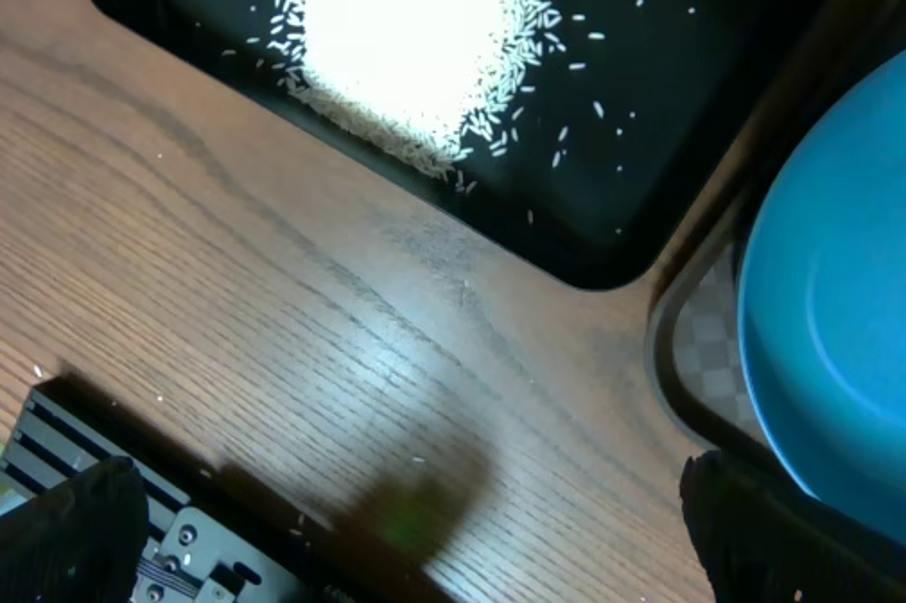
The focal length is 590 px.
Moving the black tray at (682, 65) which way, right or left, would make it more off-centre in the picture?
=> right
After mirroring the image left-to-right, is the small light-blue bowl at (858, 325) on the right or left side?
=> left
